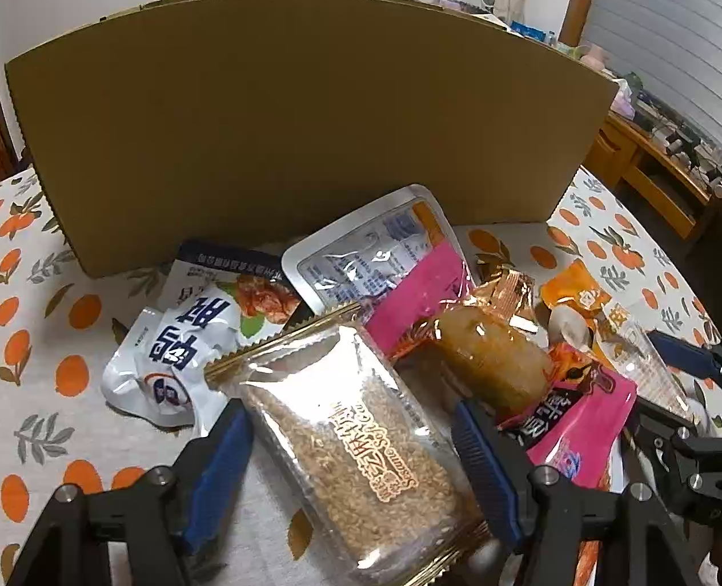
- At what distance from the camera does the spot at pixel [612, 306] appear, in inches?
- 6.3 in.
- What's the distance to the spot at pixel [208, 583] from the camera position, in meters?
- 0.076 m.
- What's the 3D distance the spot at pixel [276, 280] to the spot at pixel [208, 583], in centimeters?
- 11.8 cm.
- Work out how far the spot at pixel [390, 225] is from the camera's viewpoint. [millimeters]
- 154 mm.
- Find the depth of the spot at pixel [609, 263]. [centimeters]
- 22.2 cm.
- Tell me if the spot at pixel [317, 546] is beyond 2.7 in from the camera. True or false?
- True.
